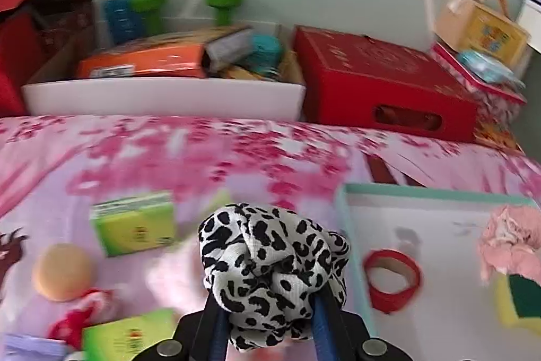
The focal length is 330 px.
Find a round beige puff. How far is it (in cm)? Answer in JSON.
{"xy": [64, 272], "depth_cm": 21.0}
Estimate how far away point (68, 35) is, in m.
0.466
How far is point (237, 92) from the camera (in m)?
0.408
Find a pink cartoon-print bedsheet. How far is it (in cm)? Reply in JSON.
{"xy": [3, 179], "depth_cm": 27.8}
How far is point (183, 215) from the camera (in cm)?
28.8
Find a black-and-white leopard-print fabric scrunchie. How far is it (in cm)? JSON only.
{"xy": [269, 258], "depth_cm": 10.3}
